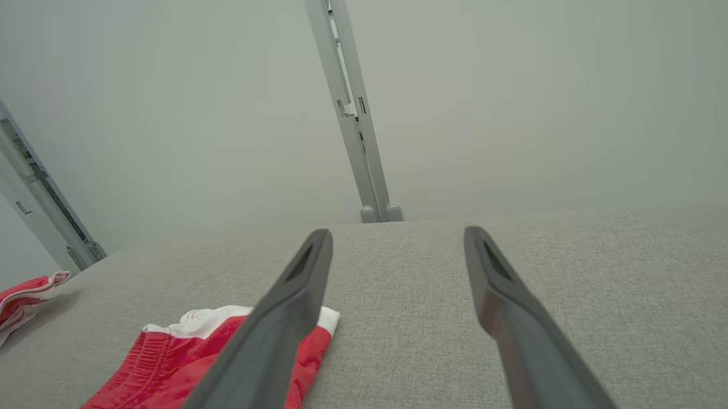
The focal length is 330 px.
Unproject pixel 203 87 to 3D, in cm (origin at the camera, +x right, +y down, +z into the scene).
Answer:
(-38.1, -28.0, 81.6)

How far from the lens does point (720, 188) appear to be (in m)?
0.600

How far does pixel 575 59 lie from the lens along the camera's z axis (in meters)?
0.579

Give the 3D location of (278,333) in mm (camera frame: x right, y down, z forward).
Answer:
(-19, 29, 75)

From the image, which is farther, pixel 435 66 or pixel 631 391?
pixel 435 66

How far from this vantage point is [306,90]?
753 mm

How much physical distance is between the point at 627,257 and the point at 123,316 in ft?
1.883

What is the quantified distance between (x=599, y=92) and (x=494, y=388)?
61.4 centimetres

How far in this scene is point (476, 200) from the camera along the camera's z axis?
2.483ft

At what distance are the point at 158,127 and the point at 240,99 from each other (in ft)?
0.898

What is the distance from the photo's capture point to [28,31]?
87.2 centimetres

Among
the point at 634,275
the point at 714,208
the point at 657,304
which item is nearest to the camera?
the point at 657,304

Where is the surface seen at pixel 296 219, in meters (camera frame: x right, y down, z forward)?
(-0.184, 0.043, 0.924)

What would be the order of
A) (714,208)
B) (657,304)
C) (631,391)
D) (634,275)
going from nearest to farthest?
(631,391), (657,304), (634,275), (714,208)

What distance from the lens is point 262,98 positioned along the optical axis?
790 millimetres

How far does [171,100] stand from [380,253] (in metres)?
0.746

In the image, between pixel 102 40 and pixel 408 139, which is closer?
pixel 408 139

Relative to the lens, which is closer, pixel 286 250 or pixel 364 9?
pixel 286 250

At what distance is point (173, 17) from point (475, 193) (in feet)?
2.574

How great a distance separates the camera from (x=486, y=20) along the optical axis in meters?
0.593

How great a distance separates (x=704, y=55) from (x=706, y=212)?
0.385 m

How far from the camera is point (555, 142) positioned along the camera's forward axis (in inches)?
25.69

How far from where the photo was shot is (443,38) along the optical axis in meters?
0.626
